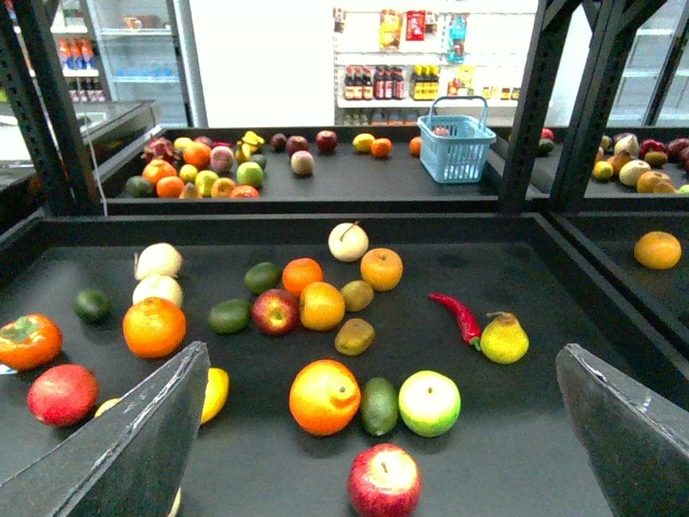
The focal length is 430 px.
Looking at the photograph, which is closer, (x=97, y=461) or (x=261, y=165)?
(x=97, y=461)

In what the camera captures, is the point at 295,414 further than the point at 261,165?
No

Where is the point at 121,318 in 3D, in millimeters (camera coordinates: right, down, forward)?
(-415, 101, 790)

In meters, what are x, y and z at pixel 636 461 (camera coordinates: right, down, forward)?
(0.053, 0.036, 0.078)

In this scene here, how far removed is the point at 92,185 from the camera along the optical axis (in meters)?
1.009

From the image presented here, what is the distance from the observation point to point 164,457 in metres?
0.081

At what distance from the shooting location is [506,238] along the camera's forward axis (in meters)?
1.028

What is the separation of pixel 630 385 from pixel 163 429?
8.7 centimetres

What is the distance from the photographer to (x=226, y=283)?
2.908ft

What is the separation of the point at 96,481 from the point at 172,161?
1516 mm

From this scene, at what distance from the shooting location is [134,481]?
72 millimetres

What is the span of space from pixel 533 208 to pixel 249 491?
92.8cm

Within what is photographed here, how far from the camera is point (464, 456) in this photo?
21.77 inches

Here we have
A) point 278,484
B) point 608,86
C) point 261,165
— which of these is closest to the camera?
point 278,484

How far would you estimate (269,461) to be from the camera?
0.549 meters

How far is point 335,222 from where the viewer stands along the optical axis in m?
1.014

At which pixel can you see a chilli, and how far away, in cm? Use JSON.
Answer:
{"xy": [458, 313], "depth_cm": 78.2}

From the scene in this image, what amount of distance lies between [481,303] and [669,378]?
31.2cm

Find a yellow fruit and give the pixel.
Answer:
[213,393]
